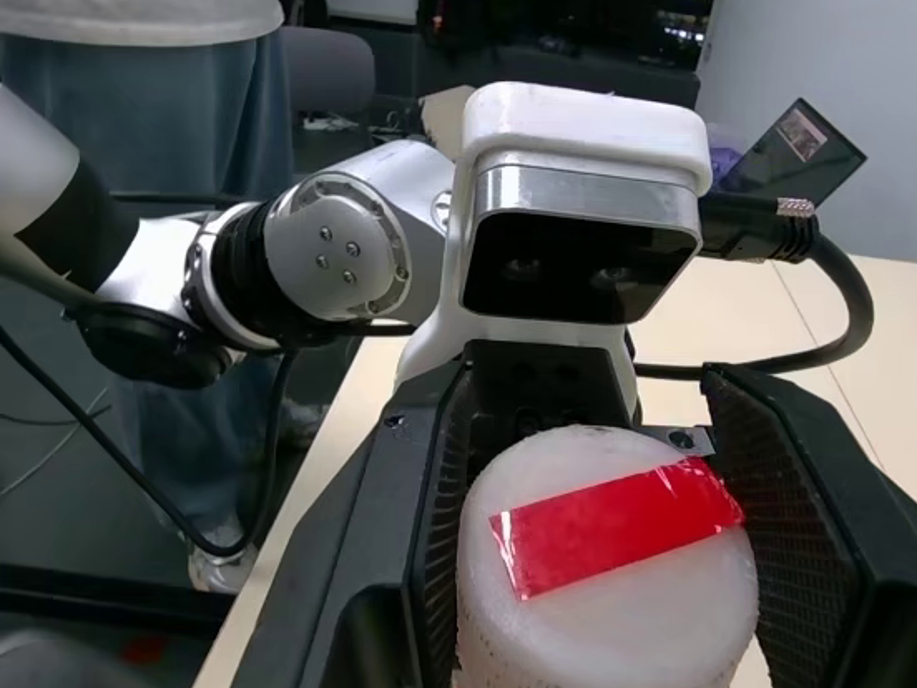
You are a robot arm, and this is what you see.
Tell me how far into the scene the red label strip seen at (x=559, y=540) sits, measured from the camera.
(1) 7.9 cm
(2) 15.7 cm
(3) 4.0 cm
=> (1)
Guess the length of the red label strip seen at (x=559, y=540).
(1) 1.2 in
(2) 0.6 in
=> (1)
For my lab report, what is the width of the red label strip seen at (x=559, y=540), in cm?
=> 1.0 cm
